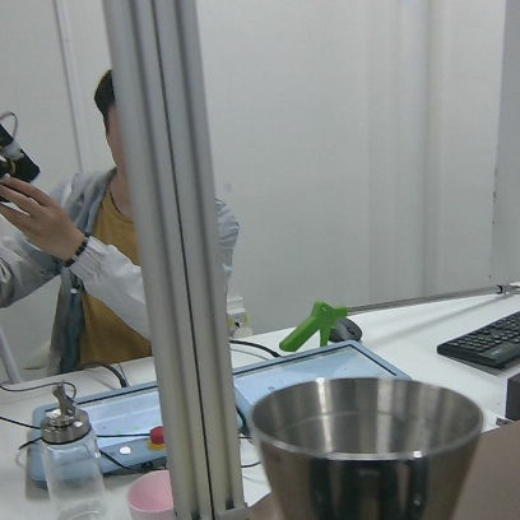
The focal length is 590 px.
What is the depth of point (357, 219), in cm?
284.2
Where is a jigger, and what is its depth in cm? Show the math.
Position in the image: (365, 455)
Edge pixels: (274, 495), (458, 495)
Size in the image = 458 - 274 = 184 px
Physical size ≈ 4.6 cm
Distance = focal length · physical size / size in the image = 590 · 4.6 / 184 = 14.8 cm
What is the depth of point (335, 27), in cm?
252.3
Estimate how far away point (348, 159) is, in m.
2.730
